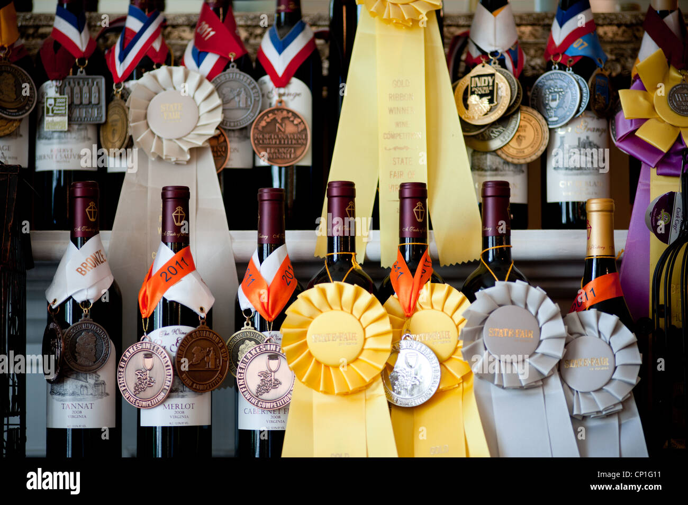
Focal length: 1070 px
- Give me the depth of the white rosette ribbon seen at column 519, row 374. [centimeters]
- The white rosette ribbon seen at column 519, row 374 sits about 103.3 centimeters away.
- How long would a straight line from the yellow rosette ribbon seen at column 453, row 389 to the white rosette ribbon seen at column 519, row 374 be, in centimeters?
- The distance is about 6.8 centimeters.
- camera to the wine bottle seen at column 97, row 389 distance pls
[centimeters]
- Depth: 108.5 centimeters.
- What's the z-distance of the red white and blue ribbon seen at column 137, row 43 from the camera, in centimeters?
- Around 121.6 centimeters.
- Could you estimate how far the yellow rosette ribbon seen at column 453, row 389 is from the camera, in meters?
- About 1.055 meters from the camera.
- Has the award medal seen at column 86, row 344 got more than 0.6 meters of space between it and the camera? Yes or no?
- yes
